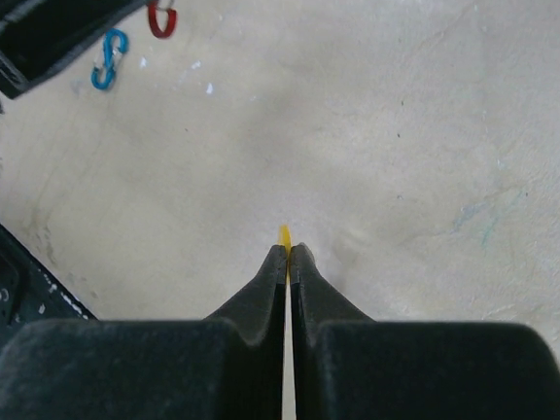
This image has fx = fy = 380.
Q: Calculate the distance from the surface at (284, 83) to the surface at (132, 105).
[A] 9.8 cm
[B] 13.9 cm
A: B
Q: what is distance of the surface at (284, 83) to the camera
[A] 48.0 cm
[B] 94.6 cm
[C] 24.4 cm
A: C
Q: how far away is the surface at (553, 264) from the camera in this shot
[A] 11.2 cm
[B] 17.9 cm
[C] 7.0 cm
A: B
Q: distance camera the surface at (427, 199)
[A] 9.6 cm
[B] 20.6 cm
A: B
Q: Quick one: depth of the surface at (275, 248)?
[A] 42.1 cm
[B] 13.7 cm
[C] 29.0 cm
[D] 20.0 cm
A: B
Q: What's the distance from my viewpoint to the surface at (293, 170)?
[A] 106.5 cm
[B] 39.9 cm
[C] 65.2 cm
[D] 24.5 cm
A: D
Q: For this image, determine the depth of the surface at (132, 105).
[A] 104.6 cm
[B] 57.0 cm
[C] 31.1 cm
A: C
